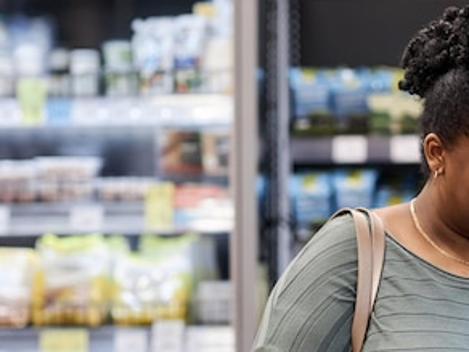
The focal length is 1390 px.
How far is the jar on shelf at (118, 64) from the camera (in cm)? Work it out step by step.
Edge pixels: (118, 40), (122, 96)
Physical size ≈ 15.8 cm
Size in the image = sqrt((122 - 118)^2 + (96 - 40)^2) = 56 px
Distance from the camera = focal length * physical size / size in the image = 1390 * 15.8 / 56 = 392.2 cm
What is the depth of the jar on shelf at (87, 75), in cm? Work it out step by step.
Edge pixels: (84, 49), (84, 96)
Physical size ≈ 13.4 cm
Size in the image = 96 - 49 = 47 px
Distance from the camera = focal length * physical size / size in the image = 1390 * 13.4 / 47 = 396.3 cm
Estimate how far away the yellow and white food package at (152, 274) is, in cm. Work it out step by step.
Edge pixels: (149, 235), (149, 324)
Physical size ≈ 25.1 cm
Size in the image = 324 - 235 = 89 px
Distance from the camera = focal length * physical size / size in the image = 1390 * 25.1 / 89 = 392.0 cm
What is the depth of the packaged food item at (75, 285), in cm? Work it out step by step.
Edge pixels: (71, 235), (71, 325)
Physical size ≈ 25.2 cm
Size in the image = 325 - 235 = 90 px
Distance from the camera = focal length * physical size / size in the image = 1390 * 25.2 / 90 = 389.2 cm
